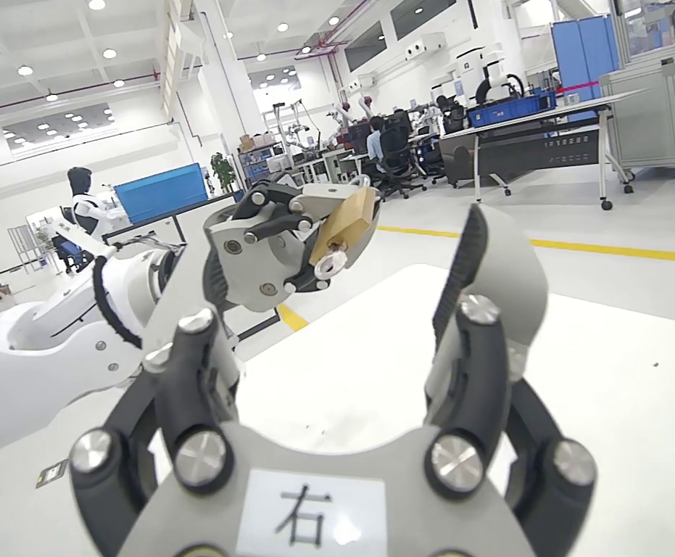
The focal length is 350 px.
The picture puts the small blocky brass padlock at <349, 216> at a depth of 25 centimetres.
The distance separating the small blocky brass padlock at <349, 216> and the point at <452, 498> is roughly 20 centimetres.
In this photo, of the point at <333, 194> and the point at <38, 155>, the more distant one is the point at <38, 155>.
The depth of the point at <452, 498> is 7 centimetres.
